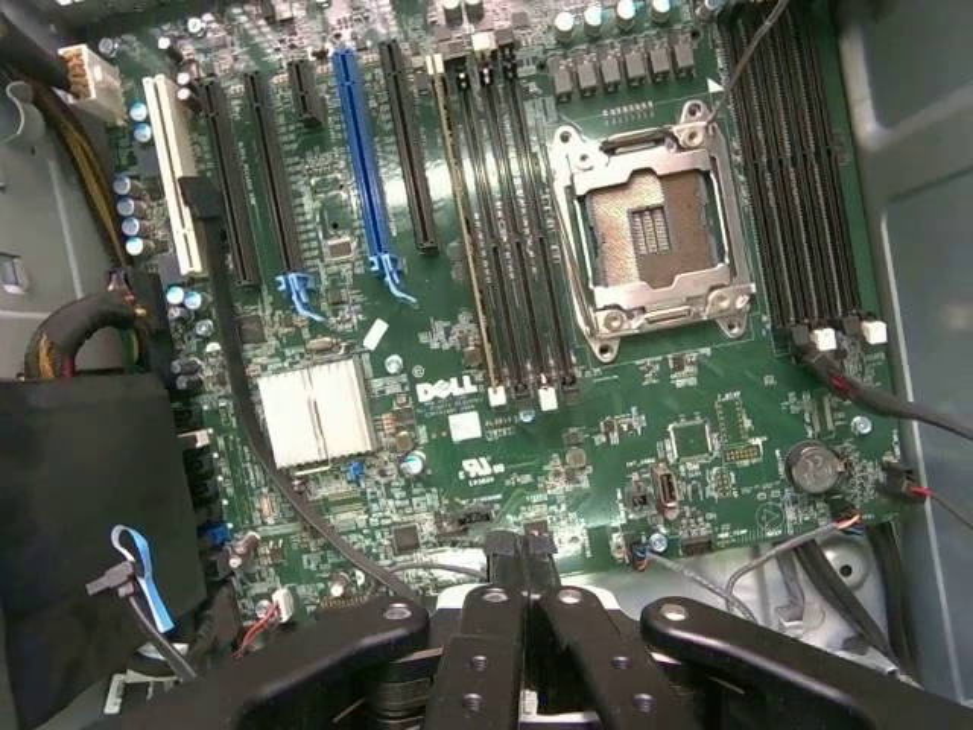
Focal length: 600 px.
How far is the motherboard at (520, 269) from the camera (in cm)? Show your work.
Actual size ≈ 30.4 cm
Edge pixels: (171, 320), (862, 221)
Size in the image = √((862 - 171)² + (320 - 221)²) = 698 px
Depth = focal length · actual size / size in the image = 600 · 30.4 / 698 = 26.1 cm
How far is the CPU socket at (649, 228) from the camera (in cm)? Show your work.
Actual size ≈ 8.4 cm
Edge pixels: (631, 133), (669, 327)
Size in the image = √((669 - 631)² + (327 - 133)²) = 198 px
Depth = focal length · actual size / size in the image = 600 · 8.4 / 198 = 25.5 cm
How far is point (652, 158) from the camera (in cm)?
25.3
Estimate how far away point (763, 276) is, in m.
0.257
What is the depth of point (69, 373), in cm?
20.8
